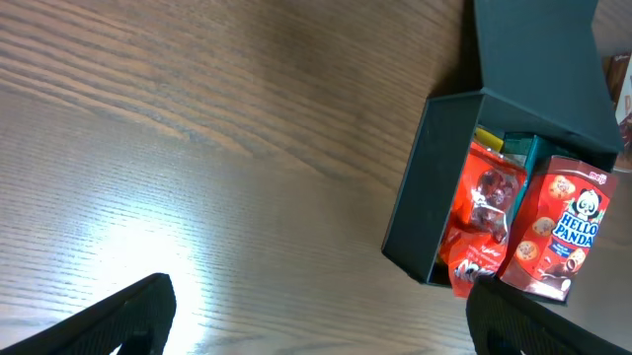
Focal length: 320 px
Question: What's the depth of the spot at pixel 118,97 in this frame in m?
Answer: 0.272 m.

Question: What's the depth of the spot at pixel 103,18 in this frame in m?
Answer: 0.261 m.

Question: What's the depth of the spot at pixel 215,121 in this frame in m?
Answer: 0.297 m.

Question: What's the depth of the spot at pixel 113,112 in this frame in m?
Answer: 0.273 m.

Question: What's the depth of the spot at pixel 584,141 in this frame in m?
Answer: 0.325 m.

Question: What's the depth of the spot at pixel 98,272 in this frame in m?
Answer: 0.287 m.

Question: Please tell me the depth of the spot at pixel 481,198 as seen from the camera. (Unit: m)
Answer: 0.308 m.

